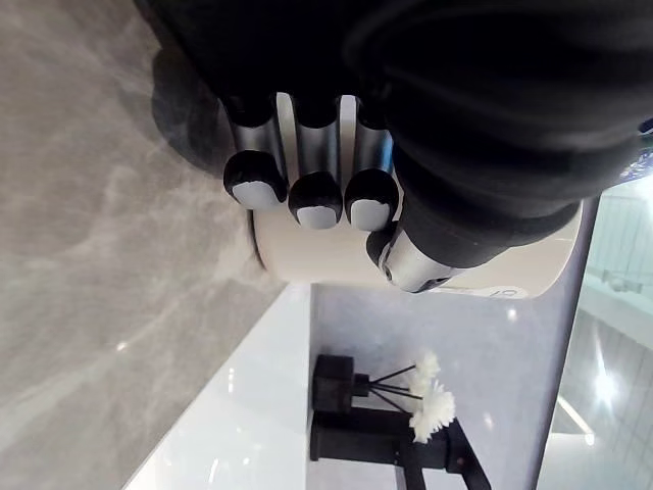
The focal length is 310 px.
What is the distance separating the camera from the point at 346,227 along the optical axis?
18.1 cm

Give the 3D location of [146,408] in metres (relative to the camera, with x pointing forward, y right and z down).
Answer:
(0.119, -0.073, 0.059)

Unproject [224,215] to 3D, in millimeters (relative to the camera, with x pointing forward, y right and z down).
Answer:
(159, -57, -20)

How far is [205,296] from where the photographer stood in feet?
0.497

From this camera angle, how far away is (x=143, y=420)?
0.390 ft

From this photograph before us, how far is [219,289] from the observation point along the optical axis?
0.542 feet

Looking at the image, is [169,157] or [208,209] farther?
[208,209]

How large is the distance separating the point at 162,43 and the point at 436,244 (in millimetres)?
109

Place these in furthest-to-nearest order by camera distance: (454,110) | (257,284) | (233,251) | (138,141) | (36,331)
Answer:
1. (257,284)
2. (233,251)
3. (138,141)
4. (36,331)
5. (454,110)

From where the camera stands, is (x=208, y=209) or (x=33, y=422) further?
(x=208, y=209)

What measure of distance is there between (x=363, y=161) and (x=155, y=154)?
0.238 ft

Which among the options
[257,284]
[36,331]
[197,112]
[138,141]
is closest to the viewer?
[36,331]

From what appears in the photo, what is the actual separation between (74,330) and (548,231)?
4.93 inches

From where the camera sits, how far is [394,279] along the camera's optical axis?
0.125 m

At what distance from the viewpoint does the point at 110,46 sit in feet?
0.275

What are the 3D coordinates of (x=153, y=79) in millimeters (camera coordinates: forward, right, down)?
(100, -59, -57)

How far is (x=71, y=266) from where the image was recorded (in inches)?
3.25

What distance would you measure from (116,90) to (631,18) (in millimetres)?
114

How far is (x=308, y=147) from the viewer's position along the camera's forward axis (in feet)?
0.371

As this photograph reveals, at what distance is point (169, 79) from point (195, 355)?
11.8 cm

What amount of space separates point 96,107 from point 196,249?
0.216 feet

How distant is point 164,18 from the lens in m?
0.072

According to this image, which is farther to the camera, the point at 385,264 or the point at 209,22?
the point at 385,264
